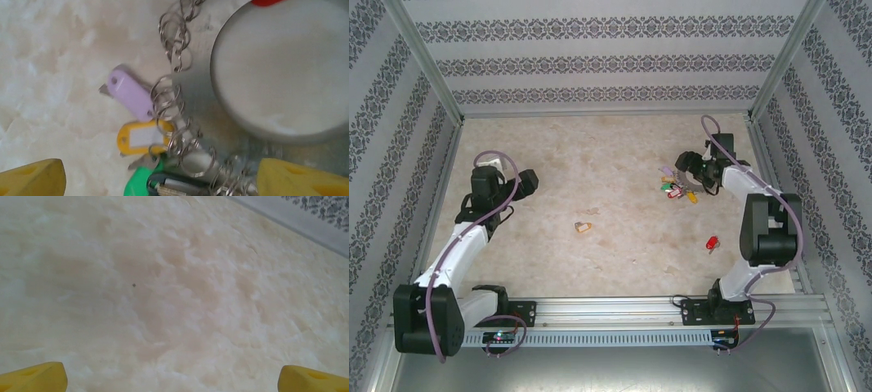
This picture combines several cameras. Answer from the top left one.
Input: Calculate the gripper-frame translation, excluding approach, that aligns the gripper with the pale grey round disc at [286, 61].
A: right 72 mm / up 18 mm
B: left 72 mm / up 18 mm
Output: A
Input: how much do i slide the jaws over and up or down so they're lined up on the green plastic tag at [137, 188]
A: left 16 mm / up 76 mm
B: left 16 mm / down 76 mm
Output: B
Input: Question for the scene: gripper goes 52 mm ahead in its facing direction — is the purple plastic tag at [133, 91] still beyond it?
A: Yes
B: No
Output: A
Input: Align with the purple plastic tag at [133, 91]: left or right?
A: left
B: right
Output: A
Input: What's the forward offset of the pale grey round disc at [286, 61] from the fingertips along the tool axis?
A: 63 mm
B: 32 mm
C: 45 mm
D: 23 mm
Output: A
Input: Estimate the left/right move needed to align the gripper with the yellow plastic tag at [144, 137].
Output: Left 12 mm
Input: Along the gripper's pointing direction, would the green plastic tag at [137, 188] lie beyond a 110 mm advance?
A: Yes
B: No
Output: B
